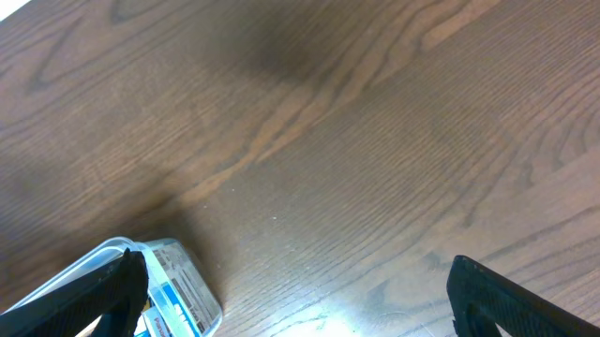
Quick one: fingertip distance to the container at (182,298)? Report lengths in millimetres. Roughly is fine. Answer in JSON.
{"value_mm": 222}

